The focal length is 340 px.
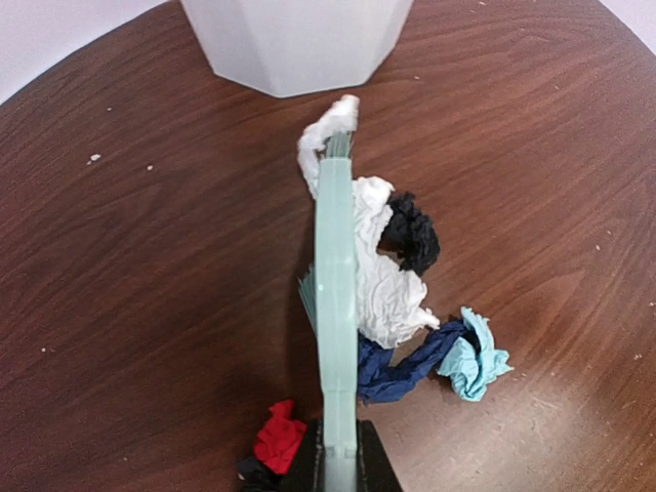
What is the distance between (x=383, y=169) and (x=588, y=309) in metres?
0.173

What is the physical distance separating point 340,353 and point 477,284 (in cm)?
14.0

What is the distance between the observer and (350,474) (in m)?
0.073

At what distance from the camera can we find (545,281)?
0.199 m

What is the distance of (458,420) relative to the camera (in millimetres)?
171

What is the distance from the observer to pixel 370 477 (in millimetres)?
65

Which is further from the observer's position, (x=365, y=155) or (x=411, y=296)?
(x=365, y=155)

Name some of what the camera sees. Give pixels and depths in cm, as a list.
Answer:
- mint-green hand brush [336, 297]: 8.2 cm
- tall white faceted bin [292, 39]: 17.5 cm
- red scrap [278, 435]: 14.7 cm

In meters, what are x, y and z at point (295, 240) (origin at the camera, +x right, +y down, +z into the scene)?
(-0.024, -0.009, 0.197)

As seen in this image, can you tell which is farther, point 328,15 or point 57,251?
point 57,251

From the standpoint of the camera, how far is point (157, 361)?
0.561ft

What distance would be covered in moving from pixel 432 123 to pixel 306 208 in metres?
0.112

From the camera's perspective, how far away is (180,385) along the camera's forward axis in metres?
0.168

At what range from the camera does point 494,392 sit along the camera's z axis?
0.176 m

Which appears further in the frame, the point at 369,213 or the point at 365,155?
the point at 365,155

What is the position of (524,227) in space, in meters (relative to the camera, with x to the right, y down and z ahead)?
(0.127, -0.020, 0.210)

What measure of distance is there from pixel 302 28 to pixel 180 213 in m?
0.133

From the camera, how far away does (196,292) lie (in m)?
0.185
